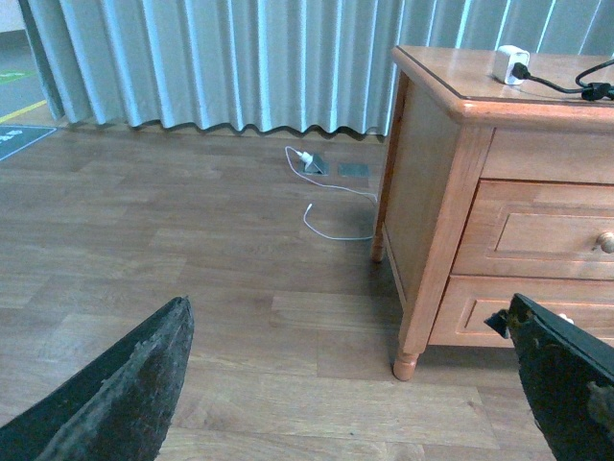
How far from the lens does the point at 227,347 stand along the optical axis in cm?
75.9

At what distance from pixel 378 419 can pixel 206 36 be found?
154.9 centimetres

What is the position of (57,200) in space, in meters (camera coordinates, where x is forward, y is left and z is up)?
(1.214, 0.799, 0.114)

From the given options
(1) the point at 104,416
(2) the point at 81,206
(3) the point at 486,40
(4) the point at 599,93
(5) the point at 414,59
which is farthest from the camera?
(3) the point at 486,40

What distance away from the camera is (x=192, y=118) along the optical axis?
5.761 ft

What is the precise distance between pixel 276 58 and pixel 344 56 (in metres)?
0.286

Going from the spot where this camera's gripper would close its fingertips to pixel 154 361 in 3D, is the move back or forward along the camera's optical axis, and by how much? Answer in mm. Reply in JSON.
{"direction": "back", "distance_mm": 22}

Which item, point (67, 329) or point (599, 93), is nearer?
point (599, 93)

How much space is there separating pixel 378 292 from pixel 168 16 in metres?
1.388

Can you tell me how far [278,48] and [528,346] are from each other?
1.702 metres

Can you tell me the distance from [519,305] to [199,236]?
104.1 centimetres

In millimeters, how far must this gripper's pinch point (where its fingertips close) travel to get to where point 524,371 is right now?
46

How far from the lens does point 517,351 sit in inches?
3.69

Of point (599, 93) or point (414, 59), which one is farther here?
point (414, 59)

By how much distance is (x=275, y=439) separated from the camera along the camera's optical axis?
0.605 meters

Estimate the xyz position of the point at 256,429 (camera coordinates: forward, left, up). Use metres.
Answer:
(0.616, 0.081, -0.314)

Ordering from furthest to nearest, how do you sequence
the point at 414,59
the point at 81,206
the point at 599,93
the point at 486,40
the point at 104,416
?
the point at 486,40
the point at 81,206
the point at 414,59
the point at 599,93
the point at 104,416

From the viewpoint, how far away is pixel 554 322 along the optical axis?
0.087 metres

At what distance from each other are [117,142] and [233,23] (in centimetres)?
69.8

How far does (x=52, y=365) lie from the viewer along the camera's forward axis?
709 mm

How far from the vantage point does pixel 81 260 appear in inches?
38.21

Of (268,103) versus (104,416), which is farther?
(268,103)

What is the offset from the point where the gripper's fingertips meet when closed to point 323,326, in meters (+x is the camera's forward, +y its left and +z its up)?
(0.711, -0.028, -0.170)

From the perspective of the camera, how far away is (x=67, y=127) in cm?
177.0

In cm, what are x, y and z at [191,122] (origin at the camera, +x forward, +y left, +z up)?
(177.5, 53.6, 52.7)

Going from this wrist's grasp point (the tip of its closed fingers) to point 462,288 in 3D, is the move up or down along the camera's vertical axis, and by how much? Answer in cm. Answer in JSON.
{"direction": "down", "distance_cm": 5.5}

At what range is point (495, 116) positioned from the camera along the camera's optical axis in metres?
0.402
